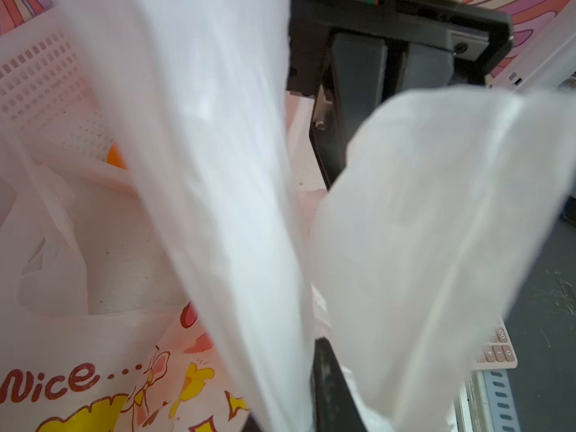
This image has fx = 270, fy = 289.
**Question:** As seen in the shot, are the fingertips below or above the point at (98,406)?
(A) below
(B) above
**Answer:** B

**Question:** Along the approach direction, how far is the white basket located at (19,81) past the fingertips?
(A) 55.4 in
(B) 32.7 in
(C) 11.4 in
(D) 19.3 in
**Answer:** C

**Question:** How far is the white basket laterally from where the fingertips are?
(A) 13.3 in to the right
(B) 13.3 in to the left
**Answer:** B

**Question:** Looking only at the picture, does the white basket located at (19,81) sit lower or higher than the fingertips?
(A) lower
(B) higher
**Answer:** B

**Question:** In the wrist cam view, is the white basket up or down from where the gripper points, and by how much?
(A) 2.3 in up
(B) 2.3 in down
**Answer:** A

